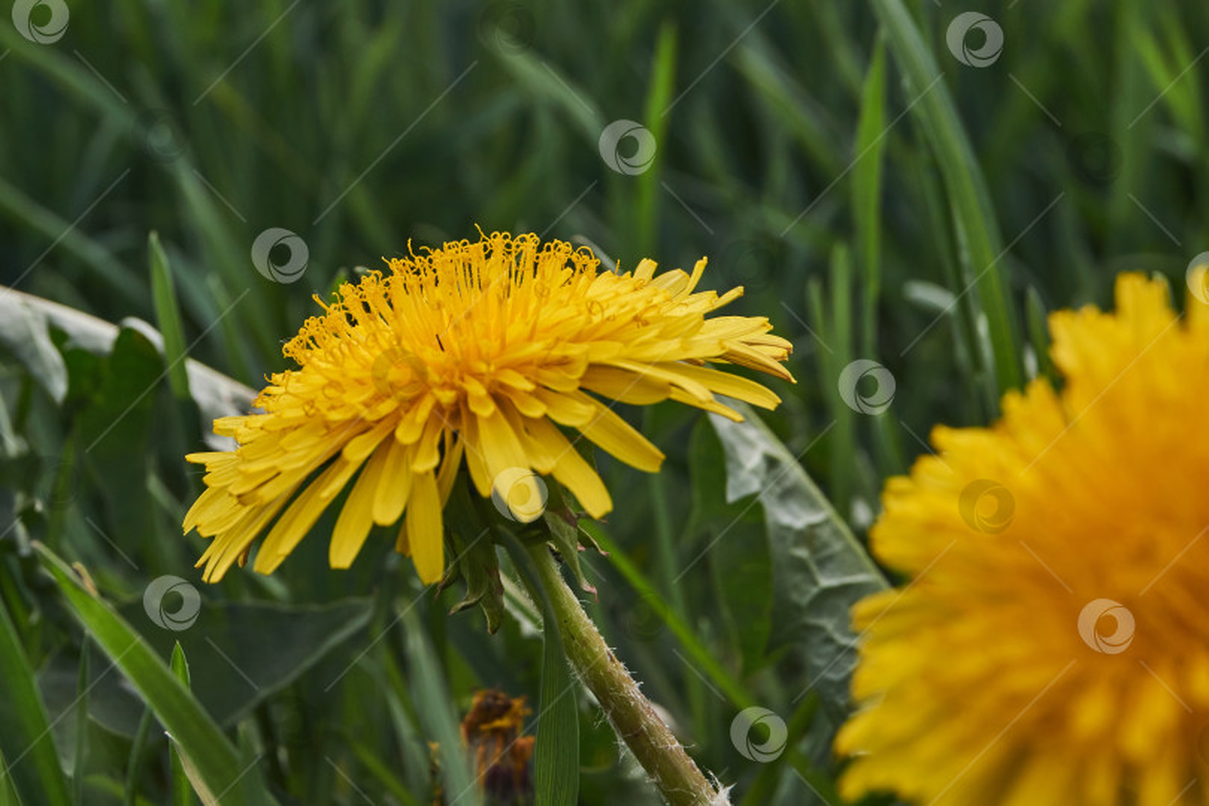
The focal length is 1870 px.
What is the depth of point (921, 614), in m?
0.098
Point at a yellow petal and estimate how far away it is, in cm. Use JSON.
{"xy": [357, 512], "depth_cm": 11.4}
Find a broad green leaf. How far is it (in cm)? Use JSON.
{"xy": [802, 554], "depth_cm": 14.9}
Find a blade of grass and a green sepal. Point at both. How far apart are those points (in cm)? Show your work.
Blade of grass: at (870, 197), depth ≈ 16.9 cm
Green sepal: at (472, 557), depth ≈ 11.5 cm
Offset in the image plane ≈ 4.3 cm
Depth offset = 16.9 − 11.5 = 5.4 cm
Total distance = √(offset in the image plane² + depth offset²) = √(4.3² + 5.4²) = 6.9 cm
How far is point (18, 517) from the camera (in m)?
0.161
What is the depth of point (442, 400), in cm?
11.6
